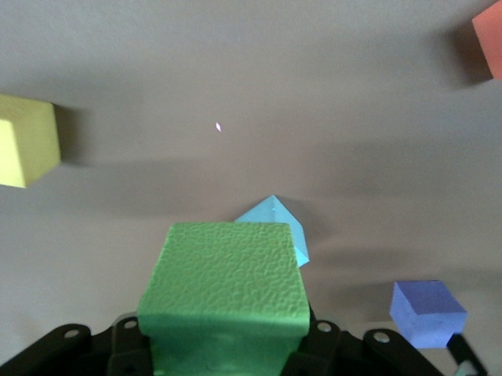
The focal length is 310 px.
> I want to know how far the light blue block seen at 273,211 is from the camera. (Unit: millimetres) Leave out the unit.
320
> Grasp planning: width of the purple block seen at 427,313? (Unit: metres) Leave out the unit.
0.094
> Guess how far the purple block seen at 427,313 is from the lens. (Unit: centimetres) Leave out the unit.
36.1
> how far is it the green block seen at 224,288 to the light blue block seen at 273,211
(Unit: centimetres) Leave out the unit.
20.9
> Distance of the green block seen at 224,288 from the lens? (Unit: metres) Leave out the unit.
0.114
